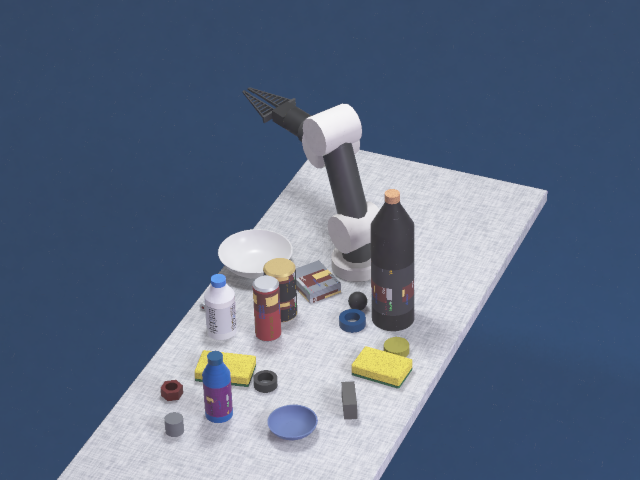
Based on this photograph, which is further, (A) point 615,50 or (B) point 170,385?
(A) point 615,50

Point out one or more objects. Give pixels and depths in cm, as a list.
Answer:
- nut (171, 390): 405.2 cm
- can (267, 308): 411.3 cm

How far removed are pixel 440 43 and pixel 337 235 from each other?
232.0 cm

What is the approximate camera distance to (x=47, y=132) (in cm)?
613.9

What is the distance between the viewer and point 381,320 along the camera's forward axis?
4.18m

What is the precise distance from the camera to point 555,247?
5.60 m

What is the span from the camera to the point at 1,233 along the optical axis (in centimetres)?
572.5

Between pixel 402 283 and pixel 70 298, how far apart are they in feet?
5.22

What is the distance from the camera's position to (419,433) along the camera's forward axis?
16.406 feet

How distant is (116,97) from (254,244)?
198.8 cm

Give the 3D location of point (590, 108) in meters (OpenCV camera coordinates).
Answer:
(0.811, -0.394, 6.168)

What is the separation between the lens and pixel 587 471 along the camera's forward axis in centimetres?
487.5

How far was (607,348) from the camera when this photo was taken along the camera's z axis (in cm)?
524.6

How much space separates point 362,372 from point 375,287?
188 mm

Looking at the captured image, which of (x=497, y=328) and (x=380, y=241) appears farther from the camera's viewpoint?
(x=497, y=328)

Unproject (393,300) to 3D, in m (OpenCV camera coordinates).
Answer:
(0.148, 0.122, 4.138)

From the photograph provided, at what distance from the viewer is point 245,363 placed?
13.367 feet

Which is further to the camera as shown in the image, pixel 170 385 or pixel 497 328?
pixel 497 328
